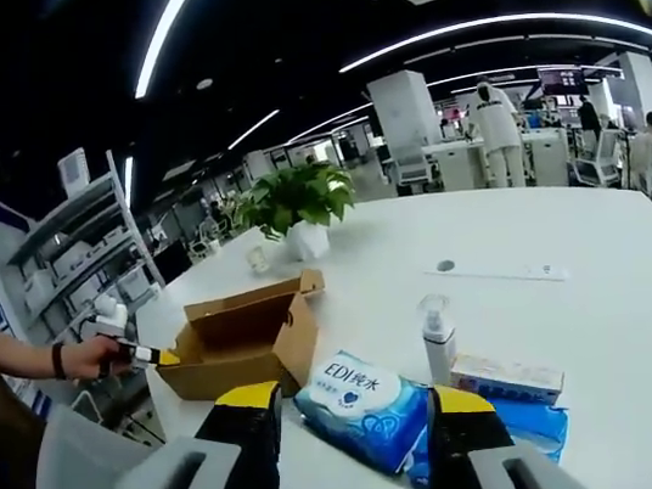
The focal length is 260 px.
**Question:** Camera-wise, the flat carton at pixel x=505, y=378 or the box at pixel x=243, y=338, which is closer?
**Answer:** The flat carton is closer.

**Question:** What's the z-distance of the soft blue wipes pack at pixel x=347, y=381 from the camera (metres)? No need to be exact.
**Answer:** The depth is 0.24 m.

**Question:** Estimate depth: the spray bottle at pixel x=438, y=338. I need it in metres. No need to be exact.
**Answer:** It's roughly 0.22 m from the lens.

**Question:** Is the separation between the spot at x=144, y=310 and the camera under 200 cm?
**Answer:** Yes.

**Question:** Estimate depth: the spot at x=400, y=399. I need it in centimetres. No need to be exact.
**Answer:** About 20 cm.

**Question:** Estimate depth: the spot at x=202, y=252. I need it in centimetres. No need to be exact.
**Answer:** Close to 472 cm.

